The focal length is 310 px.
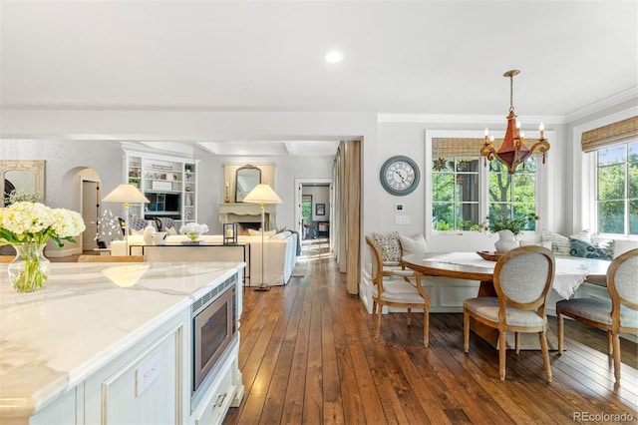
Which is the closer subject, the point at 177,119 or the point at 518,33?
the point at 518,33

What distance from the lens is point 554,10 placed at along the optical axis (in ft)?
6.76

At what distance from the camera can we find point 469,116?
14.1 ft

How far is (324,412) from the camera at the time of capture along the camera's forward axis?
1.87 m

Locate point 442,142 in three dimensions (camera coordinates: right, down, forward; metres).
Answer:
(1.78, -1.01, 4.41)

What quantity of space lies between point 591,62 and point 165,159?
828cm

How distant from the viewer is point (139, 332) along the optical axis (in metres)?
0.89

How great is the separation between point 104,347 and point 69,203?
8.79 metres

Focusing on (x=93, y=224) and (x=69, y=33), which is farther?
(x=93, y=224)

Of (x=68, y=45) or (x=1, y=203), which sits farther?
(x=1, y=203)

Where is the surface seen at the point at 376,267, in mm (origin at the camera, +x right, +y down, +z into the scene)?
(583, 562, 3102)

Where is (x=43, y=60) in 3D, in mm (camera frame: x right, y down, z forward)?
(-2489, -1373, 2756)

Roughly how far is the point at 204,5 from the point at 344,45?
42.1 inches

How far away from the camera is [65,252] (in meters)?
7.53

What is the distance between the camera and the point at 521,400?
1.98 metres

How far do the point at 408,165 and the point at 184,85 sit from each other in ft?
9.88

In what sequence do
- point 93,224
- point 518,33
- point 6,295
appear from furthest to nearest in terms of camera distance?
point 93,224 → point 518,33 → point 6,295

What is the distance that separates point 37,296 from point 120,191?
3.97 m

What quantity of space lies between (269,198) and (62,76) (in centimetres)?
269

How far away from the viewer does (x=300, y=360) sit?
250cm

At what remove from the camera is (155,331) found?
1062 millimetres

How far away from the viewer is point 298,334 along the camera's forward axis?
3.02 meters

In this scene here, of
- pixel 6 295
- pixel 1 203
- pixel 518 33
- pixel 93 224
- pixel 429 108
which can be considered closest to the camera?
pixel 6 295
